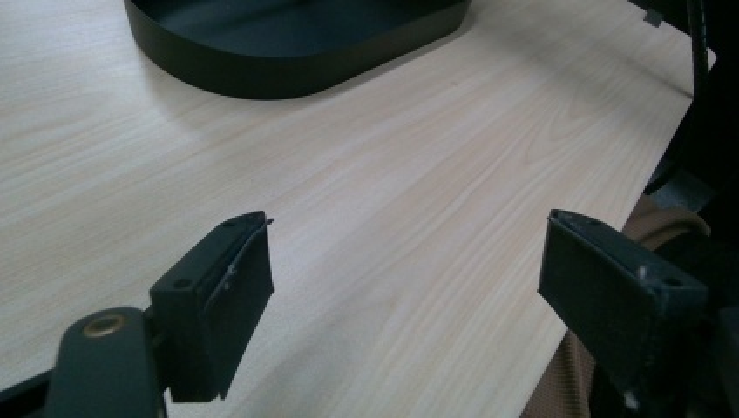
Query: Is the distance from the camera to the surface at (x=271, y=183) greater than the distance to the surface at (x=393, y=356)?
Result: Yes
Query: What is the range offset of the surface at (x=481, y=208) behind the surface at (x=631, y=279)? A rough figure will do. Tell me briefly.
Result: About 15 cm.
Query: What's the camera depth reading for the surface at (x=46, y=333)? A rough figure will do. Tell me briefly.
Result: The surface at (x=46, y=333) sits about 13 cm away.
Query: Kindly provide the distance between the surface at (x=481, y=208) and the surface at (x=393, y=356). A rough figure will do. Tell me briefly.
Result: That's roughly 10 cm.
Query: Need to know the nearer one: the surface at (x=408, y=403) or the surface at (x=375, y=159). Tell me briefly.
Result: The surface at (x=408, y=403) is closer to the camera.
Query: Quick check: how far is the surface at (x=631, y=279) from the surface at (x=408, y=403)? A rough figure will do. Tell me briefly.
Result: I get 11 cm.
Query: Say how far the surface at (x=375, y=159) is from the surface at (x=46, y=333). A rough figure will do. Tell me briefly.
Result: That's roughly 16 cm.
